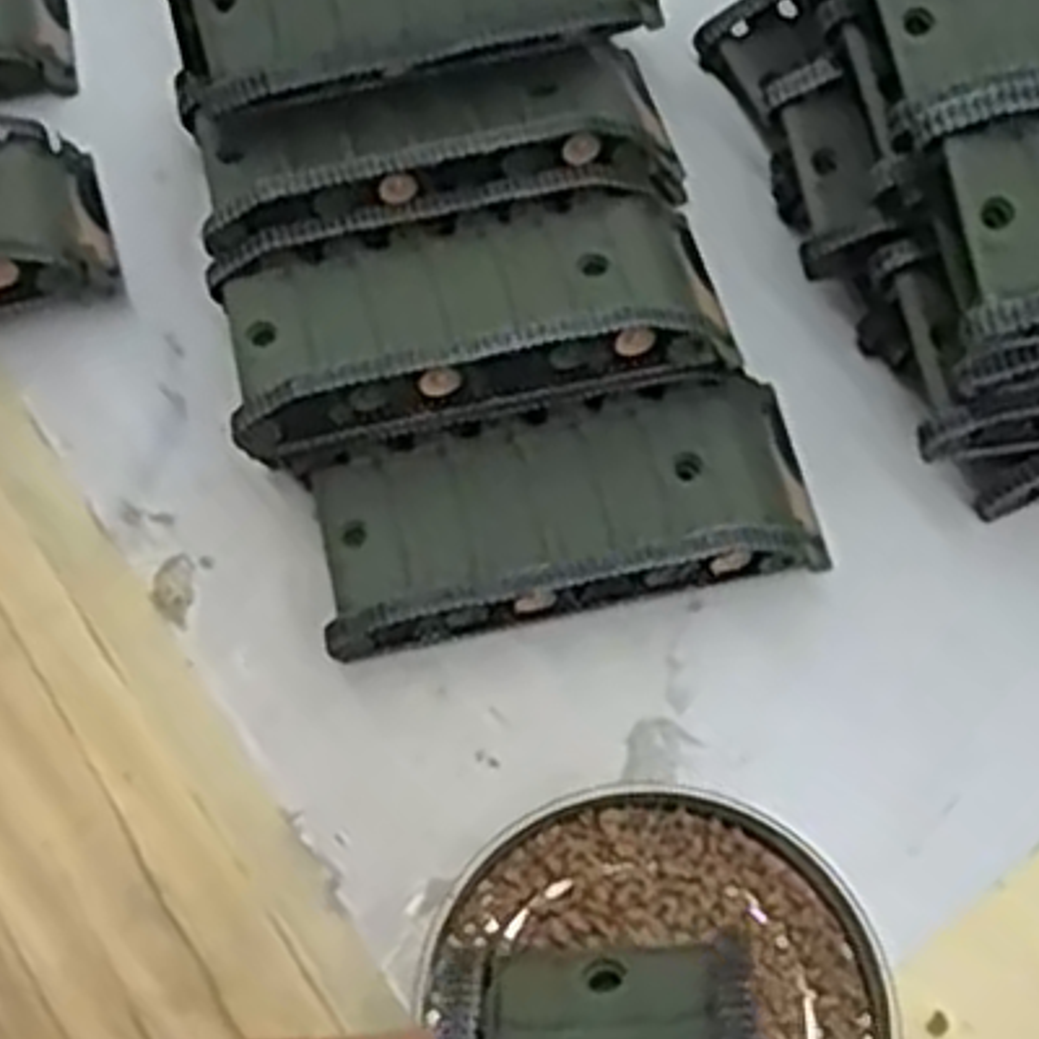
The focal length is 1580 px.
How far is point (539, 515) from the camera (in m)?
0.295
